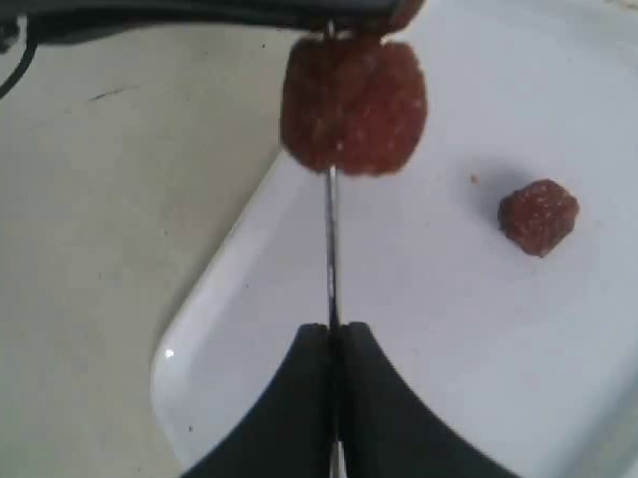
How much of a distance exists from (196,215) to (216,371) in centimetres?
9.0

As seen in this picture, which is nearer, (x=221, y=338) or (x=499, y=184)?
(x=499, y=184)

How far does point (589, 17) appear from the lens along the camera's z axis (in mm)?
197

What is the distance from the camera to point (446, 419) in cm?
19.1

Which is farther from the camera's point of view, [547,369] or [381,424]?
[547,369]

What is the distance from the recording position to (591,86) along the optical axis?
18.7 centimetres

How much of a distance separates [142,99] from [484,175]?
256mm

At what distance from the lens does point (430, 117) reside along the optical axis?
8.72 inches

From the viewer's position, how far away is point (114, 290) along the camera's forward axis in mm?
330

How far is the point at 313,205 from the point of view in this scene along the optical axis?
248 mm

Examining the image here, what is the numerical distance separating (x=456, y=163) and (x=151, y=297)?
0.628 feet

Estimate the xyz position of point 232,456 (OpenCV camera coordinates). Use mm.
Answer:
(-11, 28, 71)

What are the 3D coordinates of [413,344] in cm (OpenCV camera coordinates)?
(3.6, 4.0, 20.4)

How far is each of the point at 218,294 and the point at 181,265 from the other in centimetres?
4.1

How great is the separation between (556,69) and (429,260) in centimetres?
8.6

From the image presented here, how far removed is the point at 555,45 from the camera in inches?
7.82

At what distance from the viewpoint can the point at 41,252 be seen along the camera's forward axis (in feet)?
1.30

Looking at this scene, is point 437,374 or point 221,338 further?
point 221,338

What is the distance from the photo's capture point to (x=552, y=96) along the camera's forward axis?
194 mm

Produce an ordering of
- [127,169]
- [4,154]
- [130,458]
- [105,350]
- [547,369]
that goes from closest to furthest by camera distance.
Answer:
[547,369]
[130,458]
[105,350]
[127,169]
[4,154]

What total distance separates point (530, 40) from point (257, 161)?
14.5cm

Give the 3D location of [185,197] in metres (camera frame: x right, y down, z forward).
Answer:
(-0.079, -0.025, 0.310)

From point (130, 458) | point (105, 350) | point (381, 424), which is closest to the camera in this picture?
point (381, 424)
